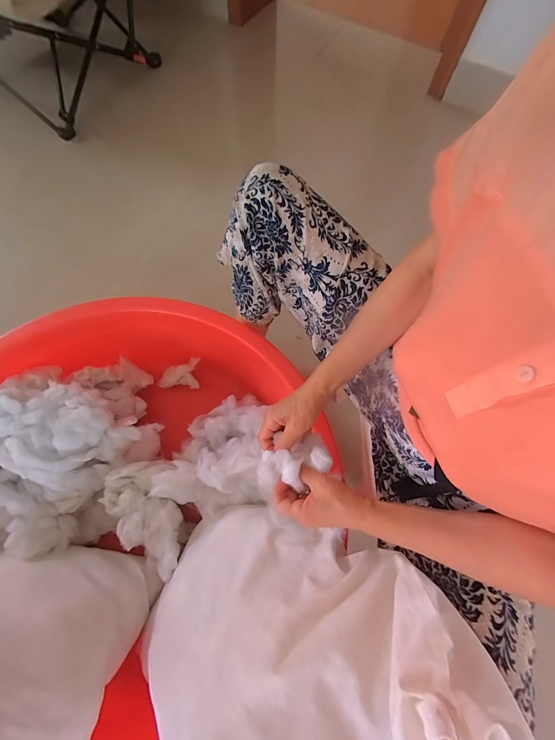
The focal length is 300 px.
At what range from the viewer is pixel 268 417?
409mm

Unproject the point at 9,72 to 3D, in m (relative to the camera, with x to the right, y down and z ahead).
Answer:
(-0.681, -0.755, 0.769)

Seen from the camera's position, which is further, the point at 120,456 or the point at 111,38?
the point at 111,38

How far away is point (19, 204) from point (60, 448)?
1.311 metres

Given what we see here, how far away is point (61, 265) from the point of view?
5.255ft

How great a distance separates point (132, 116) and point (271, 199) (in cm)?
82.8

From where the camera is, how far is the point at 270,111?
116.4 centimetres

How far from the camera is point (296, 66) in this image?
3.286 ft

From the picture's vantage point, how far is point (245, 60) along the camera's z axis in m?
0.959

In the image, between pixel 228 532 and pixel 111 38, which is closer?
pixel 228 532

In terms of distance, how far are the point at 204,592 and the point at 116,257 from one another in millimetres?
1754

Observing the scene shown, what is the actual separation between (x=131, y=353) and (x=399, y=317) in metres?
0.550

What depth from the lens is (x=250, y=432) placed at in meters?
0.580

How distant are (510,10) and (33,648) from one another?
1731mm

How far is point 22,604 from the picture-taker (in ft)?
1.325

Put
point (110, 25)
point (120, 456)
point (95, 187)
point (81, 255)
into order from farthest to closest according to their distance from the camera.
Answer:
point (81, 255) → point (95, 187) → point (110, 25) → point (120, 456)

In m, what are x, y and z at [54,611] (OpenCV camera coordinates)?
(-0.298, 0.323, 0.405)

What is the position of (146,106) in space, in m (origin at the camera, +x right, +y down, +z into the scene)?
(-0.387, -0.779, 0.895)

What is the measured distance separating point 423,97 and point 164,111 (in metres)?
1.107

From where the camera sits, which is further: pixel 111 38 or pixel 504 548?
pixel 111 38

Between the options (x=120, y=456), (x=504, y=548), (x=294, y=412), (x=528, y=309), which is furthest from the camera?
(x=120, y=456)

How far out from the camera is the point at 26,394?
1.752ft

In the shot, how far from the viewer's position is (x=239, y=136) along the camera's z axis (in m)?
1.186
